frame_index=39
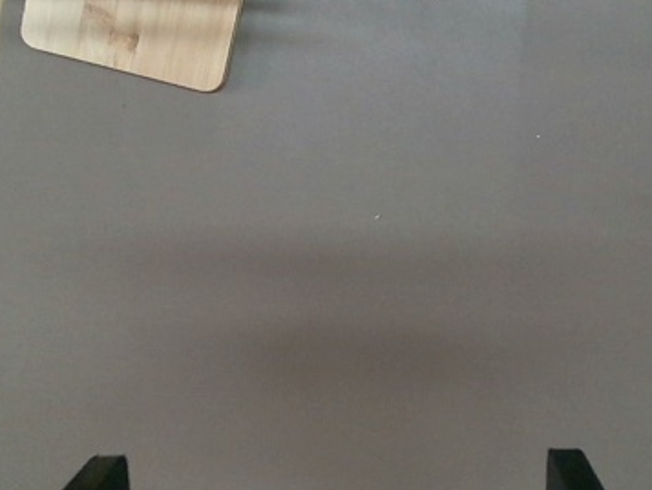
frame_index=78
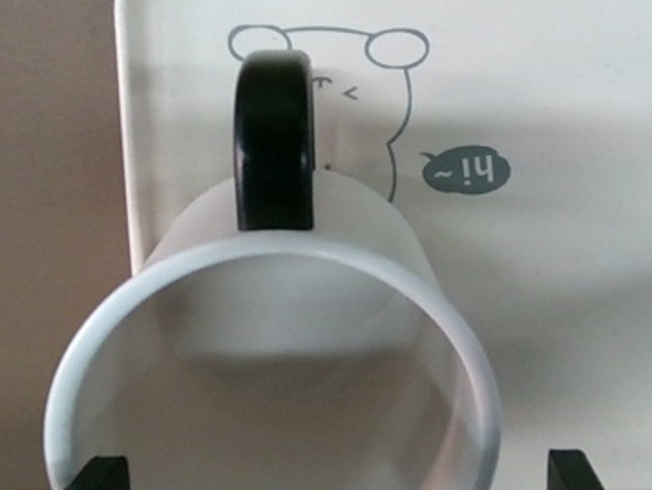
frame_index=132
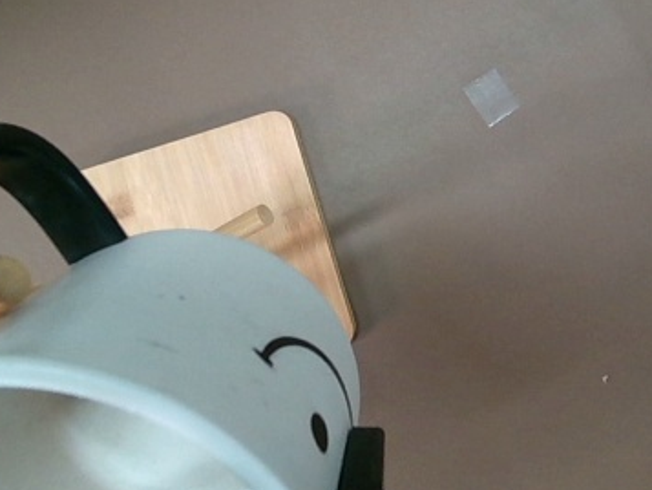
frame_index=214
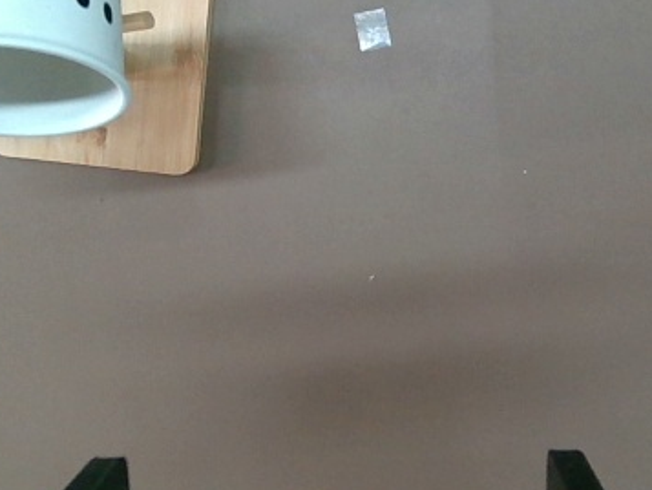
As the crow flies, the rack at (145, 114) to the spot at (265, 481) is 311 mm.
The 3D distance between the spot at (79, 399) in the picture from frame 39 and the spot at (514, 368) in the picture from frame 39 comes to 373 mm.
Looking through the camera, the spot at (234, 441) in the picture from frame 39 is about 632 mm away.
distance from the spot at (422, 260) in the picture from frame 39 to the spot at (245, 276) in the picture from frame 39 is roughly 148 mm
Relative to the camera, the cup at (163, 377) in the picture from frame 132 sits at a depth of 111 mm.
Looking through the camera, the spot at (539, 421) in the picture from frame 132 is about 455 mm away.
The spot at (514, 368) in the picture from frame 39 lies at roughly 603 mm from the camera.
